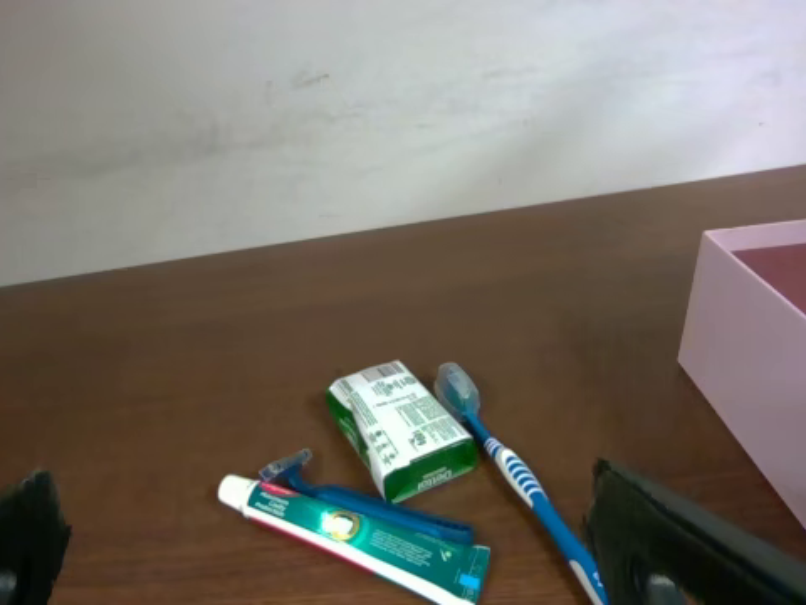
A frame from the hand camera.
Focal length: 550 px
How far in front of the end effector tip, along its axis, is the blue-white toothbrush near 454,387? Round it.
About 21 cm, forward only.

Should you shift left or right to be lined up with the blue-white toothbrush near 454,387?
Pretty sure it's right.

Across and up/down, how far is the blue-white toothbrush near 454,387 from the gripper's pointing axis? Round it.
It's 8 cm to the right and 13 cm down.

